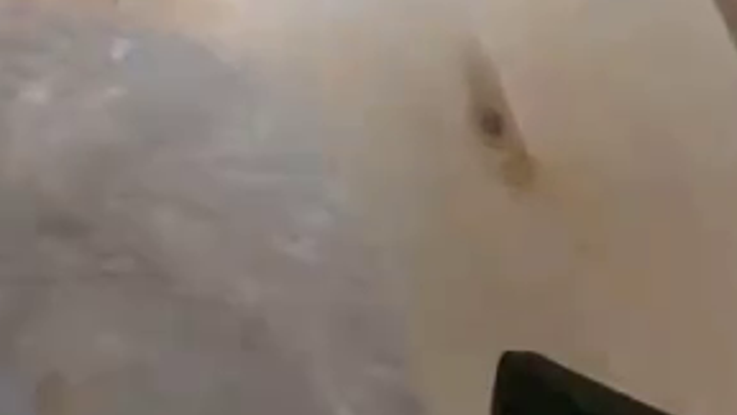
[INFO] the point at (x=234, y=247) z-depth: 14.9cm
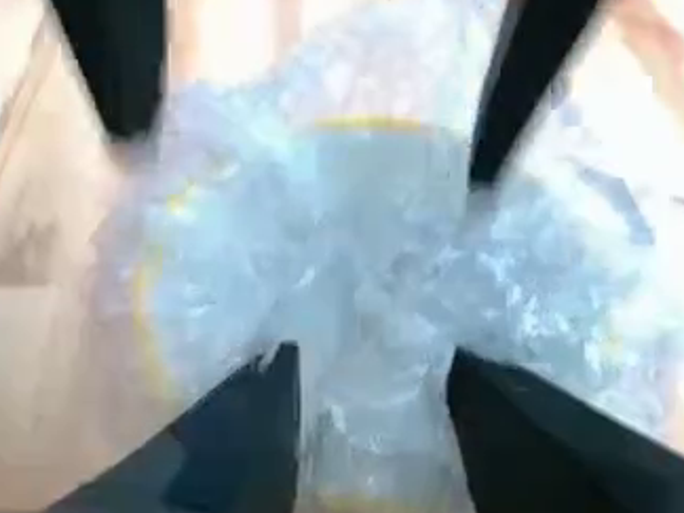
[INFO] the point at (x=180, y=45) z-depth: 32.6cm
